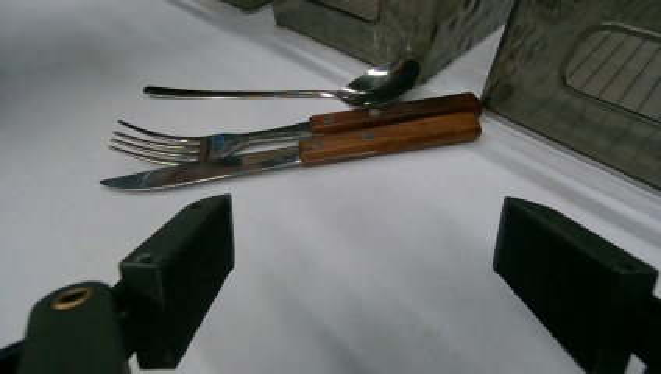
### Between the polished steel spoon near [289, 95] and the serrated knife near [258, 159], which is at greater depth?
The polished steel spoon

